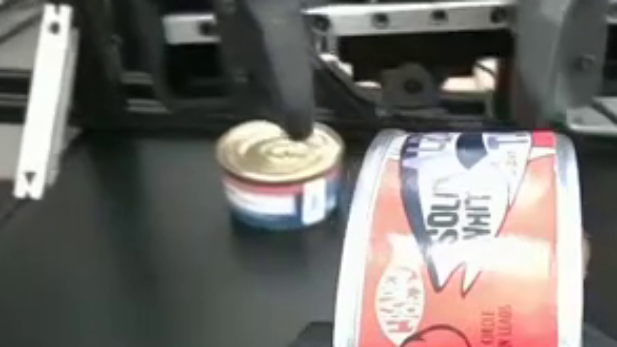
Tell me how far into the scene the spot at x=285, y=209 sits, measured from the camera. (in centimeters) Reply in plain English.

The depth of the spot at x=285, y=209 is 47.1 cm.

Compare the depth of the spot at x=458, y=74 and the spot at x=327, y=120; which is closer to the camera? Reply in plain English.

Between the spot at x=458, y=74 and the spot at x=327, y=120, the lens is nearest to the spot at x=458, y=74.

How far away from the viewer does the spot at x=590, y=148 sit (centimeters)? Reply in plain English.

Relative to the camera, the spot at x=590, y=148 sits at a depth of 55.7 cm.

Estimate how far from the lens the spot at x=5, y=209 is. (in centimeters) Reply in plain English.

In camera coordinates, the spot at x=5, y=209 has a depth of 52.5 cm.

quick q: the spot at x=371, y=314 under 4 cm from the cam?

no

